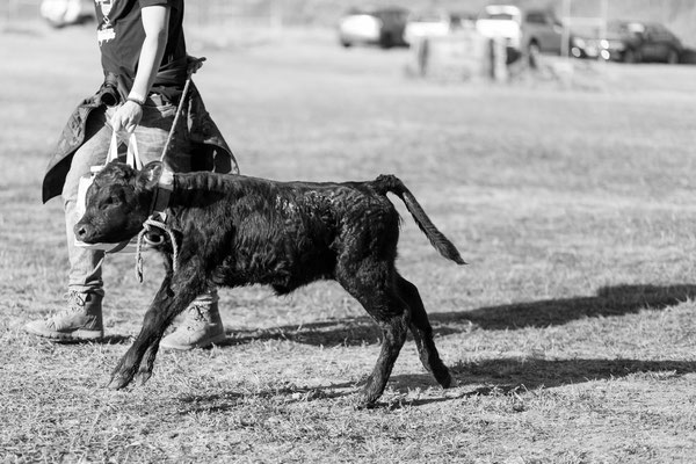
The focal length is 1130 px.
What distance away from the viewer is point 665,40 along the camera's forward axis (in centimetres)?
3678

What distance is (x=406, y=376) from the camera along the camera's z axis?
5.92m

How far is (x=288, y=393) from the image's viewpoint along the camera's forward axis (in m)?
5.42

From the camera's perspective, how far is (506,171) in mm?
14141

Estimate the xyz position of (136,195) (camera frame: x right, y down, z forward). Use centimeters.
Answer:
(-93, -16, 495)

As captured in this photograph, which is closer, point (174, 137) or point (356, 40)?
point (174, 137)

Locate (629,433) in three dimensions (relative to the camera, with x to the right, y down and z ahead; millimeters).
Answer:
(1223, 875, 4918)

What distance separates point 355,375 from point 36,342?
177cm

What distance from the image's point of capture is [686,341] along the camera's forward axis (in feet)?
22.1

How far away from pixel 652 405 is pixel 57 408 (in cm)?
277

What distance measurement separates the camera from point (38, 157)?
14.4 meters

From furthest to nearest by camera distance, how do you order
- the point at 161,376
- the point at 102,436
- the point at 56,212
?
the point at 56,212 → the point at 161,376 → the point at 102,436

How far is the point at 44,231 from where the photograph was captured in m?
9.82

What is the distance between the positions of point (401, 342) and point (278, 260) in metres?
0.69

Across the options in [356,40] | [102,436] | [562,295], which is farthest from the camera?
[356,40]

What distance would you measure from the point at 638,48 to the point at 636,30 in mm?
665

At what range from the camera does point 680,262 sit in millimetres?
8930

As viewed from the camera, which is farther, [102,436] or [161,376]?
[161,376]

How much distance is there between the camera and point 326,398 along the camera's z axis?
5355 mm

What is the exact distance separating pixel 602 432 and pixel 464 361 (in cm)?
134

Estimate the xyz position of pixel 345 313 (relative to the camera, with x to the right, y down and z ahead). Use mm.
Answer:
(-19, 538, 7441)

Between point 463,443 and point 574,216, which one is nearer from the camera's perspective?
point 463,443

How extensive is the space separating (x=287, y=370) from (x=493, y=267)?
11.1 feet
